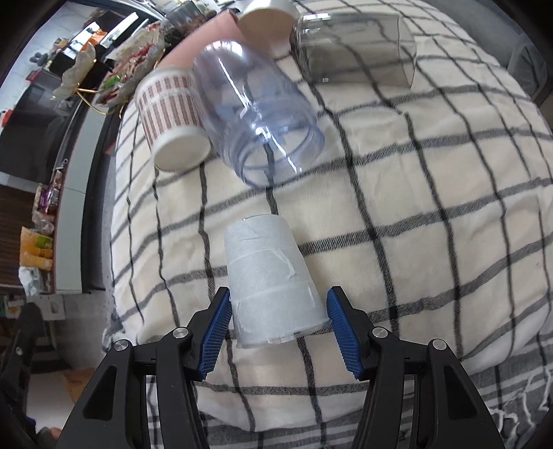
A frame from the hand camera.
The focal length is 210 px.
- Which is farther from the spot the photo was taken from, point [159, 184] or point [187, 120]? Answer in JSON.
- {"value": "point [159, 184]"}
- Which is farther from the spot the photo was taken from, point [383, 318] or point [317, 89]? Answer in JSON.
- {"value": "point [317, 89]"}
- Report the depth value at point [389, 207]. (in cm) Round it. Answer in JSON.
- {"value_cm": 12}
